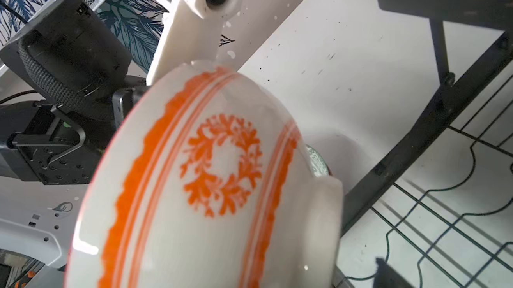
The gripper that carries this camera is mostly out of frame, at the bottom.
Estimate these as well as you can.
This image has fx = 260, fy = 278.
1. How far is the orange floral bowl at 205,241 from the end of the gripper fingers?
41 millimetres
